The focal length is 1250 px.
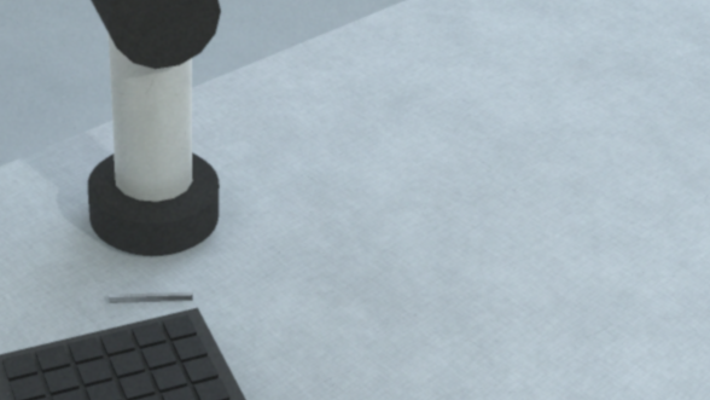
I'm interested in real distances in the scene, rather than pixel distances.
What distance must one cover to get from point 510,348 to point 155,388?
0.732 feet

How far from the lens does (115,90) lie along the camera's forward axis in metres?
0.775

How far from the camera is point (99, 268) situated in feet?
2.656

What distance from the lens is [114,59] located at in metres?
0.762

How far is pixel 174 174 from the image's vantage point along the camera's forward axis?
808 mm

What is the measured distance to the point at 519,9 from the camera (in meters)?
1.141

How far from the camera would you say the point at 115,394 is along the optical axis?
0.698 metres

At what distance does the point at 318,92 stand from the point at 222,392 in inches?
14.03

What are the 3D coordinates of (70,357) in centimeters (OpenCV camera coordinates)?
(-16.5, 9.1, 72.3)

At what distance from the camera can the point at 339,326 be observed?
783 mm

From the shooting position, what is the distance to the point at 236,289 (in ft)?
2.638

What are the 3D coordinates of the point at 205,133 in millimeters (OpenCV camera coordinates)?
(-112, -50, 942)

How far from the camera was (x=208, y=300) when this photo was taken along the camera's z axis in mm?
794

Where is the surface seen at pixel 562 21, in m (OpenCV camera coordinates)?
(0.187, -0.161, 1.129)
